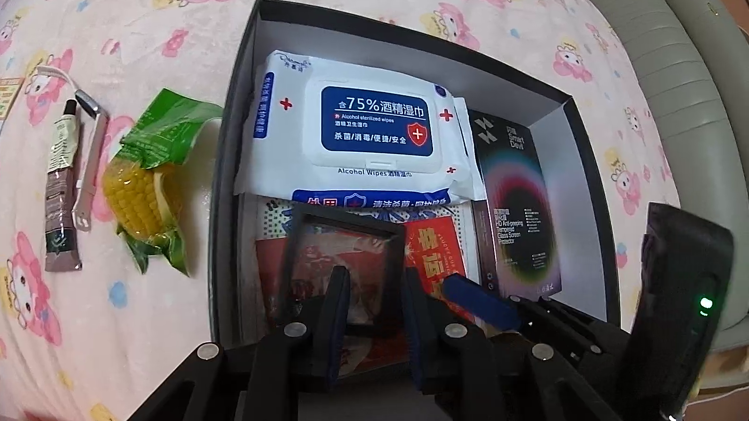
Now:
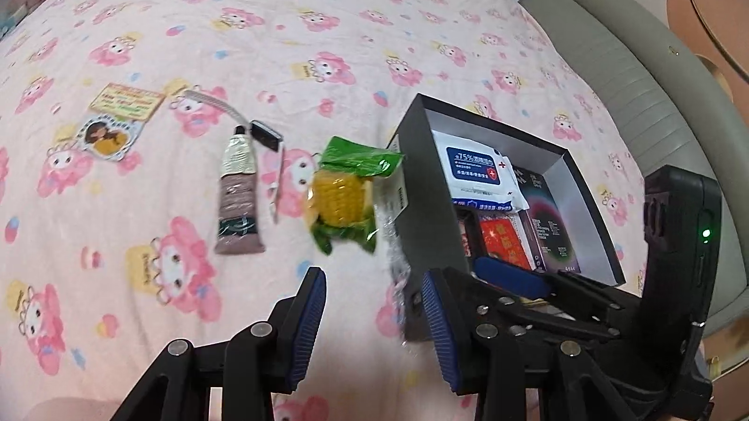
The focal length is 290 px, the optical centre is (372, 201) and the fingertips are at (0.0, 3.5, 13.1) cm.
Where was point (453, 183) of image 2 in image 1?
[317, 158]
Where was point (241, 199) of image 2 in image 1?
[55, 207]
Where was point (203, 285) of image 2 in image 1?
[44, 308]
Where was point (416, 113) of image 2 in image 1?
[252, 31]
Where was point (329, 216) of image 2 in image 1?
[127, 227]
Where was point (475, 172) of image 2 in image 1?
[376, 134]
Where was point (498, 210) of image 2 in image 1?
[419, 206]
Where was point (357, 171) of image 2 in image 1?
[142, 159]
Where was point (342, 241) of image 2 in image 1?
[154, 255]
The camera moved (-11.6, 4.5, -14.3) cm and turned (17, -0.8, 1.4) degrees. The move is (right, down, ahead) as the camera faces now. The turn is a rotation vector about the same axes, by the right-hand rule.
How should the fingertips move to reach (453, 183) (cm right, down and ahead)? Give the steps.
In image 1: (317, 158)
Lens distortion: small
With the camera's turn undone = (317, 158) rotated by (-17, 0.8, -1.4) degrees = (321, 246)
Disparity in x = 321 - 453 = -132 px
Pixels from centre = 321 - 372 = -51 px
Depth = (focal length · move right - pixels from centre · move ahead) / disparity = (290 · (-11.6) - (-51) · (-14.3)) / (-132) = (-3364 - 729.3) / (-132) = -4093.3 / (-132) = 31.0 cm
Right of the camera ≈ 8.9 cm
Down from the camera ≈ -2.1 cm
From the fingertips = (right, down, depth) - fingertips = (8.9, -2.1, 31.0) - (0.0, 3.5, 13.1) = (8.9, -5.6, 17.9) cm
Would closing now pinch that exact spot? no
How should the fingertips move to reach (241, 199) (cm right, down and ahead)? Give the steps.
In image 1: (55, 207)
Lens distortion: too large to triangulate
Depth by eye ≈ 25.7 cm
Right of the camera ≈ -12.5 cm
Down from the camera ≈ -0.2 cm
From the fingertips = (right, down, depth) - fingertips = (-12.5, -0.2, 25.7) - (0.0, 3.5, 13.1) = (-12.5, -3.7, 12.6) cm
Would closing now pinch that exact spot? no
